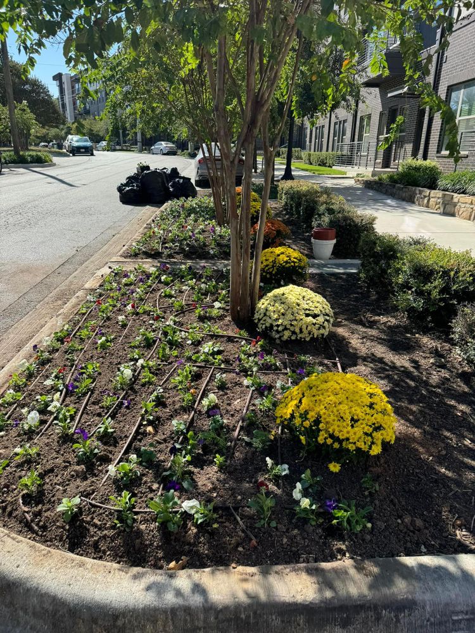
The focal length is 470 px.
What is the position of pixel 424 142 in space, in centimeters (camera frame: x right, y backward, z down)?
(657, -1644, -610)

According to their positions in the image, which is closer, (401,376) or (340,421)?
(340,421)

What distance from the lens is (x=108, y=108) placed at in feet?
30.8

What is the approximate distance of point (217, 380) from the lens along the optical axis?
3176 mm

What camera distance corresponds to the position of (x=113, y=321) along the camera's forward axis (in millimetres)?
4332

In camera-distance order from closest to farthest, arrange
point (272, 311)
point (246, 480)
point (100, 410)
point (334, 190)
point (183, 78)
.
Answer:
point (246, 480) < point (100, 410) < point (272, 311) < point (183, 78) < point (334, 190)

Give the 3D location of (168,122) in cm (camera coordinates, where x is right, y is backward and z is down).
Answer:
(-149, -1003, -416)

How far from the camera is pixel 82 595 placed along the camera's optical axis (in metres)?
1.76

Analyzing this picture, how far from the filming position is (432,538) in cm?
207

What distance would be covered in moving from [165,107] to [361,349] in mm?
7616

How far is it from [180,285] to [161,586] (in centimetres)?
377

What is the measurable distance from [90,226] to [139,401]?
298 inches

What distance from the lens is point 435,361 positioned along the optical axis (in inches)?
146

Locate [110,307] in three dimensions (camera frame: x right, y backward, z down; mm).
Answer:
(-1231, -4539, -83)

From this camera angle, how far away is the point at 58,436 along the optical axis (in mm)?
2729

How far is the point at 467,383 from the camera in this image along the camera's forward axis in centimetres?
341

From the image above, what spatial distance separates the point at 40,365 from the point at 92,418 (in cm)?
96

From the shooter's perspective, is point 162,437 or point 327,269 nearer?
point 162,437

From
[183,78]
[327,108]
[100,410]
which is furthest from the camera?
[183,78]

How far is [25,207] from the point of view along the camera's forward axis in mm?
12367

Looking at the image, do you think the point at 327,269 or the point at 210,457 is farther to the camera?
the point at 327,269

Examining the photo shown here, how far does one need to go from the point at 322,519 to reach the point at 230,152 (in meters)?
2.90

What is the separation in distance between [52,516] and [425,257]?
146 inches
